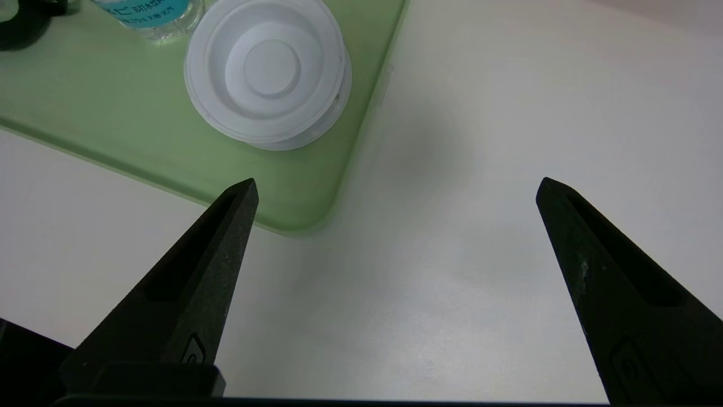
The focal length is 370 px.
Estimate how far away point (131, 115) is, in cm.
27.6
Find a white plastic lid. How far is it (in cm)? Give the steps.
Position in the image: (267, 52)
Edges: (184, 72), (343, 72)
Apparent span = 343 - 184 = 159 px
Real span ≈ 10.4 cm
Depth = focal length · real span / apparent span = 370 · 10.4 / 159 = 24.2 cm
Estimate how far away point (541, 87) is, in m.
0.255
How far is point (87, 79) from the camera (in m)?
0.280
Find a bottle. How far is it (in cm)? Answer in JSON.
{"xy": [161, 18], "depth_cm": 24.8}
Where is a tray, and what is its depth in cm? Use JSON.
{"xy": [94, 98], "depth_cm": 27.9}
